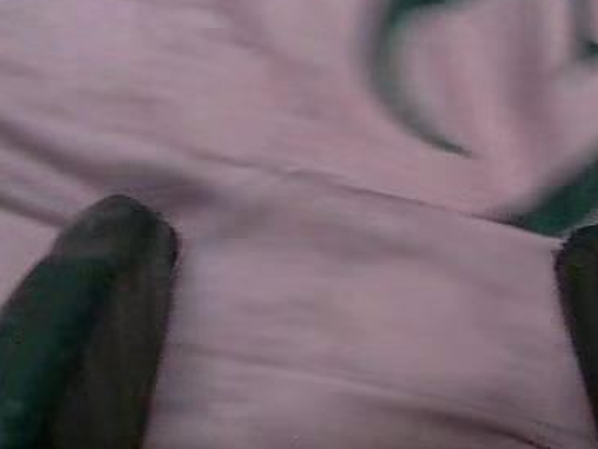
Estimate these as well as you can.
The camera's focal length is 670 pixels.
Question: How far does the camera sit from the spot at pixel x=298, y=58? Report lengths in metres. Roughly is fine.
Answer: The camera is 0.11 metres from the spot at pixel x=298, y=58.

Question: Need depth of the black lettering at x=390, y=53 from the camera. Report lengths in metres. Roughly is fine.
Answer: About 0.11 metres from the camera.

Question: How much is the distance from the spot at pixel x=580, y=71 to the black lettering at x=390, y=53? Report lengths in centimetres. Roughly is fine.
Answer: Roughly 4 centimetres.

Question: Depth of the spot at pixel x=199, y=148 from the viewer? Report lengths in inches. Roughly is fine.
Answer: It's roughly 4 inches from the lens.

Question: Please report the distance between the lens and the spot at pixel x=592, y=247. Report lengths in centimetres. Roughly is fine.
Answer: Maybe 9 centimetres.

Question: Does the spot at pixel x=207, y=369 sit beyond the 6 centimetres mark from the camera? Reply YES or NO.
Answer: YES

